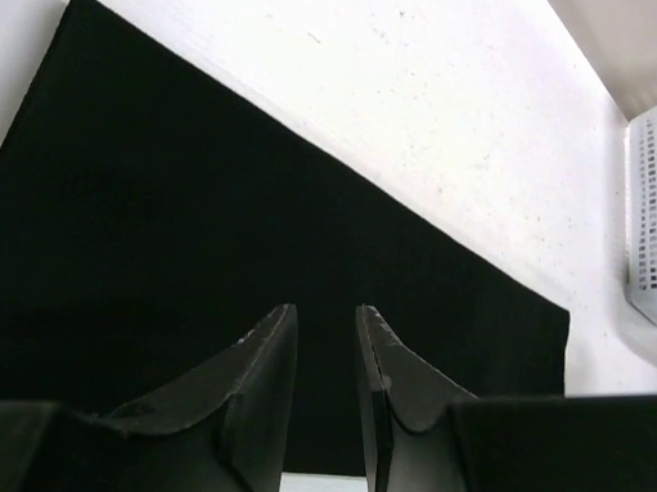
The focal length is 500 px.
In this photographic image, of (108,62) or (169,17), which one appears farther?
(169,17)

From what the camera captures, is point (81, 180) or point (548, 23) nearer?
point (81, 180)

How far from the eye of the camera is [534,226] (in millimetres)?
471

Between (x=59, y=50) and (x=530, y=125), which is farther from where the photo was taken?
(x=530, y=125)

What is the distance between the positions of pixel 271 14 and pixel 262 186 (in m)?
0.101

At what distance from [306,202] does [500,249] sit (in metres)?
0.216

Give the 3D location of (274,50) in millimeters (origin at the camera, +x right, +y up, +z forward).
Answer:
(-30, 107, 278)

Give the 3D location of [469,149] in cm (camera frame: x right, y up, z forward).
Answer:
(11.5, 7.8, 40.6)

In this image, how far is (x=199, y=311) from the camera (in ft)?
0.730

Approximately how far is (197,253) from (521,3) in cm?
46.2

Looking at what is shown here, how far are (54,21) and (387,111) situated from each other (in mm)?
202

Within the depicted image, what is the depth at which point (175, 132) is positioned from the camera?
22.6cm

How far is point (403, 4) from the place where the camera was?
36.7 cm

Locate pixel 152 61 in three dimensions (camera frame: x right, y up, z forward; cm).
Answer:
(-7.7, 8.1, 22.2)

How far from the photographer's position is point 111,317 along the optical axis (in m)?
0.197

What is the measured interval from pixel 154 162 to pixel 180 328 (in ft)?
0.237

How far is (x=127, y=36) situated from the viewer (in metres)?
0.216

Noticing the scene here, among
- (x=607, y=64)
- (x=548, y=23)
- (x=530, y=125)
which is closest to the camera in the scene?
(x=530, y=125)

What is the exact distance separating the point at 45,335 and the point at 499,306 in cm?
31.9

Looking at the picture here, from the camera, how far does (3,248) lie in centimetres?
17.6

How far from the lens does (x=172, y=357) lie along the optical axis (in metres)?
0.211

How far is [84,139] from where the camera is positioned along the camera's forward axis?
0.654 feet

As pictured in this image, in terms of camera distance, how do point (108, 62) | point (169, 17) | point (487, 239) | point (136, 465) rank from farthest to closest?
point (487, 239) > point (169, 17) > point (108, 62) > point (136, 465)
